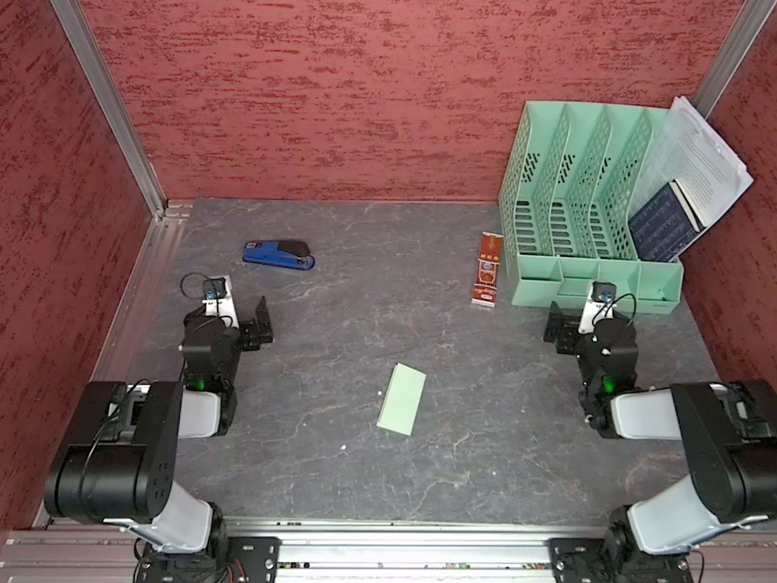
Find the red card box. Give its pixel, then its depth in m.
(485, 285), 1.068 m
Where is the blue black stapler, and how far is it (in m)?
(276, 252), 1.086 m
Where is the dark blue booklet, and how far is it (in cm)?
(662, 226), 101.8 cm
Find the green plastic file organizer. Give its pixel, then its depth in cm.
(568, 195), 122.1 cm
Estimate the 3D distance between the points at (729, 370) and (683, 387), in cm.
59.8
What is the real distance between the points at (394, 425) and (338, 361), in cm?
16.0
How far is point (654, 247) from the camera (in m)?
1.036
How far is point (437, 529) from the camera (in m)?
0.810
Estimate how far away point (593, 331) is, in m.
0.753
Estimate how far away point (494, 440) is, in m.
0.884
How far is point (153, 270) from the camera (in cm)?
115.8
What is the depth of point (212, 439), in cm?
87.7
